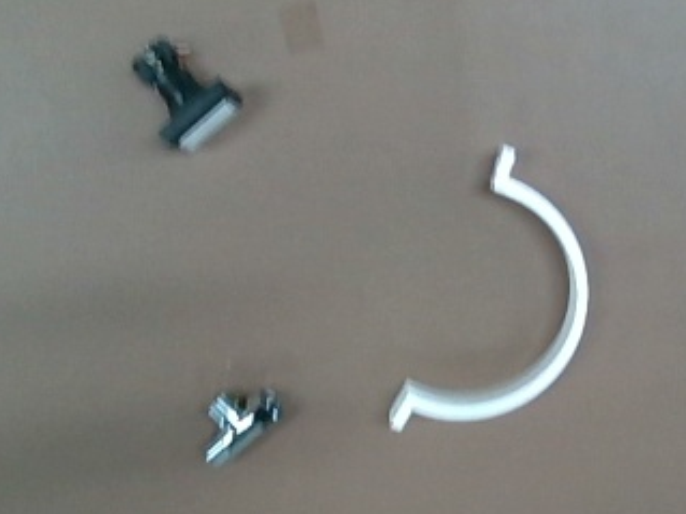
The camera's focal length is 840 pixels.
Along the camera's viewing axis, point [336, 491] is 22.6 inches out.
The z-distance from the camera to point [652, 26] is 20.3 inches.
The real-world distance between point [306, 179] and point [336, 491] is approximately 8.5 inches.
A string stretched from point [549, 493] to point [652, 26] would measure 12.5 inches.
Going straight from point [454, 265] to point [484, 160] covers 2.8 inches.
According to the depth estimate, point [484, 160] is 21.1 inches from the camera.
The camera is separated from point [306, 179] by 21.4 inches.
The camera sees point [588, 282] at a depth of 21.4 inches.
